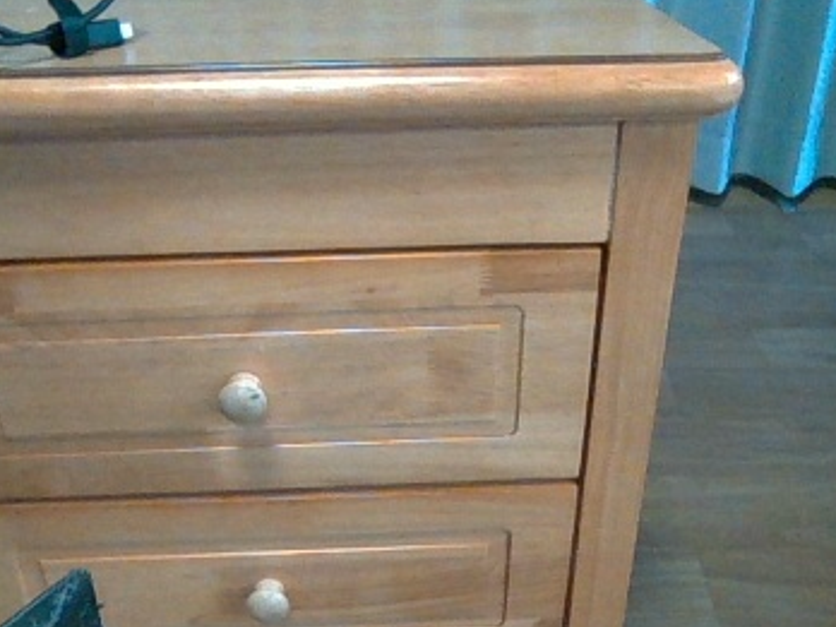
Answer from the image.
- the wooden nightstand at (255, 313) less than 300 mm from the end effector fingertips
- No
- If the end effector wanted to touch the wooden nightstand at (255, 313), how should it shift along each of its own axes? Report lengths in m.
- 0.082 m to the left, then 0.147 m down, then 0.365 m forward
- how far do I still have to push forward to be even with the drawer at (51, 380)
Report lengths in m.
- About 0.361 m
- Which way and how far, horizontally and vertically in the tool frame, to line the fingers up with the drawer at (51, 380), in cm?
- 19.3 cm to the left, then 18.4 cm down
